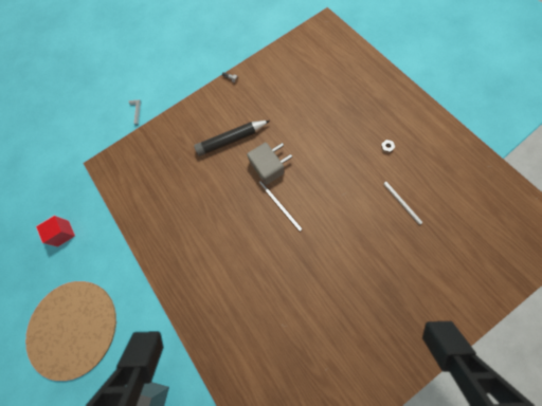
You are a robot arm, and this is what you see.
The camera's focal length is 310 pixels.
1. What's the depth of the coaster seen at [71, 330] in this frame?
approx. 13.4 inches
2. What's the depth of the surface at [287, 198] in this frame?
approx. 14.5 inches
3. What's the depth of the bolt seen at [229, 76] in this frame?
approx. 16.8 inches
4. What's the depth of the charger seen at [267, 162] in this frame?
approx. 14.2 inches
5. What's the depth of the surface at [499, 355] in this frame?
approx. 32.6 inches
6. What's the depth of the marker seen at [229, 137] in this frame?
approx. 15.2 inches
